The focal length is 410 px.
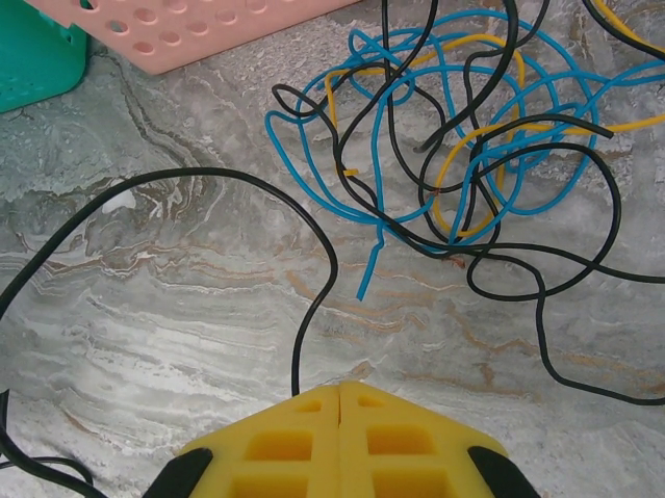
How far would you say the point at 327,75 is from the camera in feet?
0.586

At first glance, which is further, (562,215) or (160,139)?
(160,139)

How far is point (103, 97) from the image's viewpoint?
8.84 inches

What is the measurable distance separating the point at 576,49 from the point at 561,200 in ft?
0.195

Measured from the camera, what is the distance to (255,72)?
196mm

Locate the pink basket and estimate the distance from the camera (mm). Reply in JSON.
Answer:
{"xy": [209, 25], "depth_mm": 180}

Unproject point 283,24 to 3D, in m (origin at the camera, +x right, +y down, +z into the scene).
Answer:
(-0.023, -0.105, 0.188)

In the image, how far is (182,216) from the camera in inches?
7.69

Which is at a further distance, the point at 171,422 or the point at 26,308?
the point at 26,308

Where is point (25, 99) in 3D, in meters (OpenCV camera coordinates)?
(-0.173, -0.084, 0.228)

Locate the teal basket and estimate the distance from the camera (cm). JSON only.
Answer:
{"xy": [31, 57], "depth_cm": 19.6}

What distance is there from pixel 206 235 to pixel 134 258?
0.042m

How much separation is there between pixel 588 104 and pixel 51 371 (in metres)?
0.267

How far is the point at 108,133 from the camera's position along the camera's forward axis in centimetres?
21.9

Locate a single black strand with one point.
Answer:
(213, 172)

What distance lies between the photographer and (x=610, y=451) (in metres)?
0.129

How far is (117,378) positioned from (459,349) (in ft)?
0.515

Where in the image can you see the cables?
[416, 234]

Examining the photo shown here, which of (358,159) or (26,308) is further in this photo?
(26,308)

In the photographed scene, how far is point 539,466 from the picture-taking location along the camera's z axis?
13.5 centimetres

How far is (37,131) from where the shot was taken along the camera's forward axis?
0.236 m
